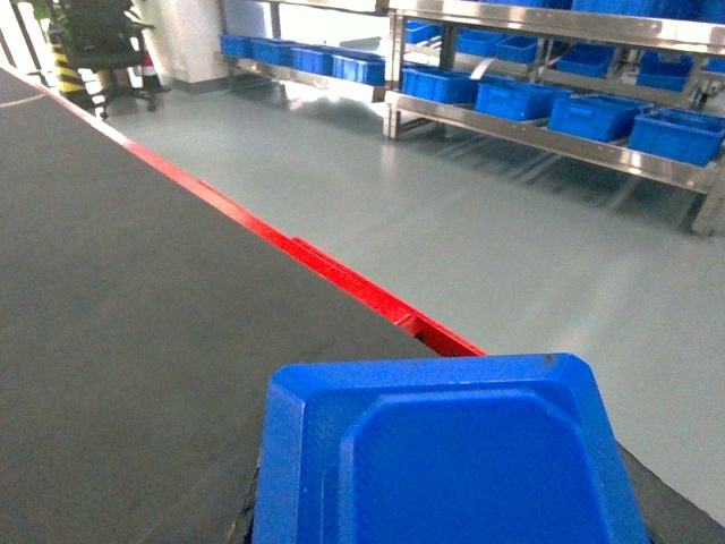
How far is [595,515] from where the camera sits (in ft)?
0.20

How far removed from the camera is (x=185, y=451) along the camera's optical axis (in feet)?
1.20

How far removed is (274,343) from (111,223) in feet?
1.25

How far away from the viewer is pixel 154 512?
324 millimetres

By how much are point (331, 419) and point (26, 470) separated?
1.313 ft

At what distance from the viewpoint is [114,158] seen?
0.87 m

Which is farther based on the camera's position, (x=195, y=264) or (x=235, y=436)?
(x=195, y=264)

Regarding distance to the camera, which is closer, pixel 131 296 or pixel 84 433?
pixel 84 433

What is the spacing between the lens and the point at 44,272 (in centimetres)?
56.7

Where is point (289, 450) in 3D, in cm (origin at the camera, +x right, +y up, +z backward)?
(-1.2, -2.4, -6.5)

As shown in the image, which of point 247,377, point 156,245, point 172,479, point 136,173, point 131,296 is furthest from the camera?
point 136,173

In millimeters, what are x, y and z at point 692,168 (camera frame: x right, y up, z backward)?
(1489, 538, -2112)

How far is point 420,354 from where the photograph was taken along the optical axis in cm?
45.7

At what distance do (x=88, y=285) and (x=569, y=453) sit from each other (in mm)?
607

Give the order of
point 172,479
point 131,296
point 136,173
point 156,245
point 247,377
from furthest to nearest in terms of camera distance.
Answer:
point 136,173
point 156,245
point 131,296
point 247,377
point 172,479

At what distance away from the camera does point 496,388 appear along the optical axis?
0.07 meters

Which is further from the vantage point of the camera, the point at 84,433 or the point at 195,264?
the point at 195,264

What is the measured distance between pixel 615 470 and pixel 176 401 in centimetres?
40.7

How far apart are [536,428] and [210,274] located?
0.55m

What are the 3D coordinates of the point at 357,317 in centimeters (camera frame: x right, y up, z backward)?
(-1.6, -3.8, -50.2)

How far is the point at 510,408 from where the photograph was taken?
67 mm

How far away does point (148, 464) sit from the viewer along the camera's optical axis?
13.94 inches

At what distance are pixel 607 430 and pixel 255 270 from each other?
21.13 inches
